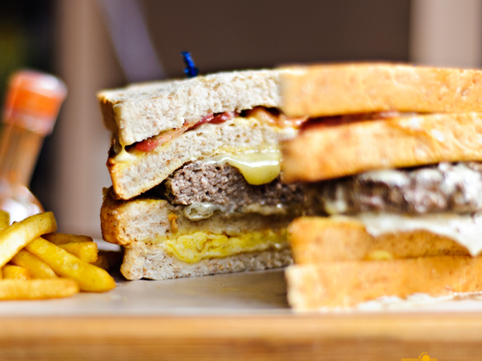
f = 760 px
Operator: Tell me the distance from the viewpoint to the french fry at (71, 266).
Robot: 356 mm
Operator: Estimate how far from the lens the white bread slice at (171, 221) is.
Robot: 403 mm
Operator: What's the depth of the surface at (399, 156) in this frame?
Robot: 334 mm
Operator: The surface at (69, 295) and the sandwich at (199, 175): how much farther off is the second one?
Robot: 56 mm
